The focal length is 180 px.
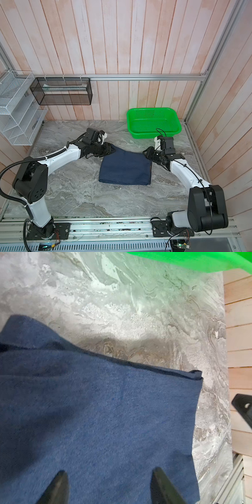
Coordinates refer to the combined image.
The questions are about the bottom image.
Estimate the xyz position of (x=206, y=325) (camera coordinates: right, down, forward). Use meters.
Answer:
(0.186, -0.116, 0.444)

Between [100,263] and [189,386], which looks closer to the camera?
[100,263]

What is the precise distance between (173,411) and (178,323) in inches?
6.57

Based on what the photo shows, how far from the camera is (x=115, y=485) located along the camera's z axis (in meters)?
0.19

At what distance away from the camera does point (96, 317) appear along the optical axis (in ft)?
0.72

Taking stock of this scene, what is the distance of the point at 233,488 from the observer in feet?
1.94

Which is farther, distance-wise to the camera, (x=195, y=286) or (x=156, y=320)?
(x=195, y=286)

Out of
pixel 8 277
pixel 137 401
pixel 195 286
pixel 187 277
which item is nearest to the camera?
pixel 8 277

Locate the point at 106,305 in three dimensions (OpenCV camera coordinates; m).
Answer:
(-0.026, -0.087, 0.231)

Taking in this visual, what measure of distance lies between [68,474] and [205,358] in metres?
0.39

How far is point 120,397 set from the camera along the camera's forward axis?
19.1 centimetres

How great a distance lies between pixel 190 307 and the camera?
1.278ft

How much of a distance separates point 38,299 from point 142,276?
171 millimetres

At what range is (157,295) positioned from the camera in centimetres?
30.6

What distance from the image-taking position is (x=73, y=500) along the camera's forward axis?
157 millimetres

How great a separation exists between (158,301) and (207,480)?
0.40 metres

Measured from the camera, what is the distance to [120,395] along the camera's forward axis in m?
0.19
